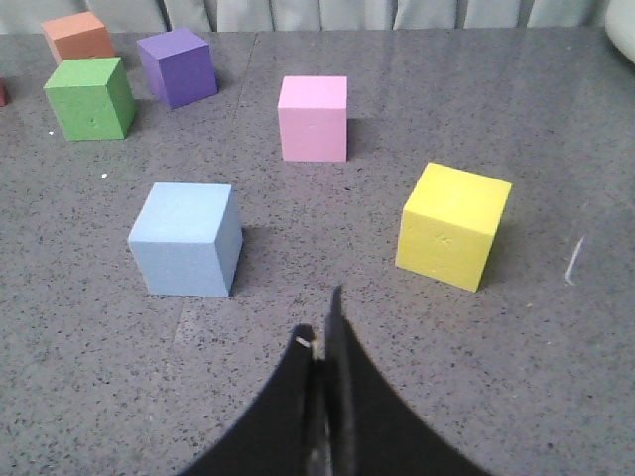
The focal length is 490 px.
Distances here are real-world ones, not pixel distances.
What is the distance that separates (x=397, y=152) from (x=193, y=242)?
24.4 centimetres

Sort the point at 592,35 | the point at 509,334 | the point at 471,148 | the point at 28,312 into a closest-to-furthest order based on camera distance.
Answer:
the point at 509,334
the point at 28,312
the point at 471,148
the point at 592,35

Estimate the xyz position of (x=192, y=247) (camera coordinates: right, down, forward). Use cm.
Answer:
(-8.1, 1.4, 32.4)

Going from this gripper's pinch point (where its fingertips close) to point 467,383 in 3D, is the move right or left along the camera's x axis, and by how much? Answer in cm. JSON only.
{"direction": "right", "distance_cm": 9.2}

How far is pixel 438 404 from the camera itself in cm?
29.7

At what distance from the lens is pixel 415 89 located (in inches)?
22.58

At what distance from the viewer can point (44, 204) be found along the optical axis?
1.448ft

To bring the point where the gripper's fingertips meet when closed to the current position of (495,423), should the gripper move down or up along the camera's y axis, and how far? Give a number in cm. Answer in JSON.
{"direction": "down", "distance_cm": 8.3}

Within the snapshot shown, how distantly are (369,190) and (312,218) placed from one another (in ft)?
0.207

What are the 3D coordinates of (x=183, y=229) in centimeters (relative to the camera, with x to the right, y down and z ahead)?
(-8.8, 0.2, 32.9)

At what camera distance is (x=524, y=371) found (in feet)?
1.018

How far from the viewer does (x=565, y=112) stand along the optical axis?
527mm

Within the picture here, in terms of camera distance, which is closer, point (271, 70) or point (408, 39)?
point (271, 70)

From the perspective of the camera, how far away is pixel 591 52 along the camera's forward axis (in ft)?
2.058

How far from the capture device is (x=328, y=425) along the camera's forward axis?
3.92 inches

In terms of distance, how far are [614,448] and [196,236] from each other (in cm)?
27.7

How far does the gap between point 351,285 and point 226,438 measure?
0.297 m

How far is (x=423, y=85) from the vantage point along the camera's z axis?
1.899 ft

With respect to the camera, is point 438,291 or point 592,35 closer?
point 438,291

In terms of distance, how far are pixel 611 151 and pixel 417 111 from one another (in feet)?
0.630

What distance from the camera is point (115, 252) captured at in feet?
1.301

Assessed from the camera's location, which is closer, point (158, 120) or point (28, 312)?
point (28, 312)

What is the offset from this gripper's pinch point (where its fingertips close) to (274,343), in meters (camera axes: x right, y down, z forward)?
(-0.030, 0.047, 0.214)

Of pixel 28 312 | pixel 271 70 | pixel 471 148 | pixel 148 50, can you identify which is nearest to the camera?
pixel 28 312

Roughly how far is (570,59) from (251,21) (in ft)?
1.397

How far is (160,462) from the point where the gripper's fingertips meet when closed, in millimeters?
210

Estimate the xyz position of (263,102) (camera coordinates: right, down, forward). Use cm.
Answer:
(-5.9, -14.2, 56.2)
